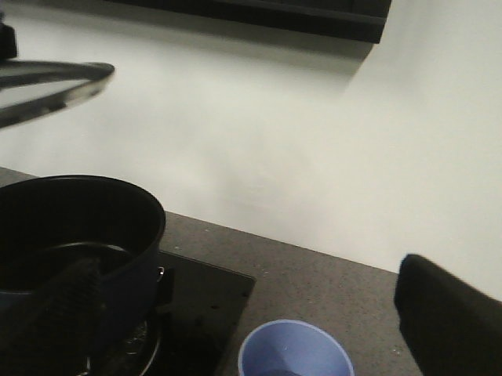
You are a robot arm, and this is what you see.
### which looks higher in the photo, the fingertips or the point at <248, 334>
the fingertips

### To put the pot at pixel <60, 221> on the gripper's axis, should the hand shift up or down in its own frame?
down

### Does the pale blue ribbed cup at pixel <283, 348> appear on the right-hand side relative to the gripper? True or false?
true

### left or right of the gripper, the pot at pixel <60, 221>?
left

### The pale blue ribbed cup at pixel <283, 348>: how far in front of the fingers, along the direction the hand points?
~5.8 inches

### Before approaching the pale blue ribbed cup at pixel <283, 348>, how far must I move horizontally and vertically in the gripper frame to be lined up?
1.0 inches right and 6.6 inches down

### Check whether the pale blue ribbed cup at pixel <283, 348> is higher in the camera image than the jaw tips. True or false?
false

